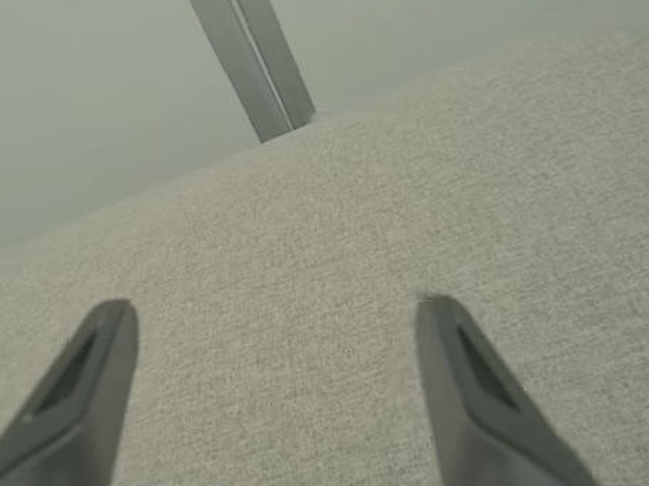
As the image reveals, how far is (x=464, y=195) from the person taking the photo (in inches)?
12.84

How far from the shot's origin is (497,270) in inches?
11.07

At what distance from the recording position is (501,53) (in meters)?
0.44

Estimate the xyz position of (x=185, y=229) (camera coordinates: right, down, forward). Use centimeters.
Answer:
(-8.0, -0.8, 39.8)

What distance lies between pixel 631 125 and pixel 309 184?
0.517ft

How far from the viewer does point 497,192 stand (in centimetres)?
32.0

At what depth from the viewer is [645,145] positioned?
0.31 m

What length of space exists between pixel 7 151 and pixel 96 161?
94 mm

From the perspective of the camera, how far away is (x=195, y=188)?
0.44 metres

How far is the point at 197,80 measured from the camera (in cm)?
70.4

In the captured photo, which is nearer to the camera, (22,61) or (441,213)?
(441,213)

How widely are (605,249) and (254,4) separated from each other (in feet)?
1.61

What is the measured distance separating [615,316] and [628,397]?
0.03 metres

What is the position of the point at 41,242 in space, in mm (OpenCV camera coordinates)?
(-198, -1, 473)

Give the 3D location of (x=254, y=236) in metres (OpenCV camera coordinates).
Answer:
(-0.037, -0.003, 0.363)

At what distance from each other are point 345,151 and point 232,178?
76 mm

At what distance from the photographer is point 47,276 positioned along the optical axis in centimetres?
42.6

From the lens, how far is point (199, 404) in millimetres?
280

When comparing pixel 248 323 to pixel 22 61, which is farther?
pixel 22 61

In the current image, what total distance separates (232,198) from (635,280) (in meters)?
0.23
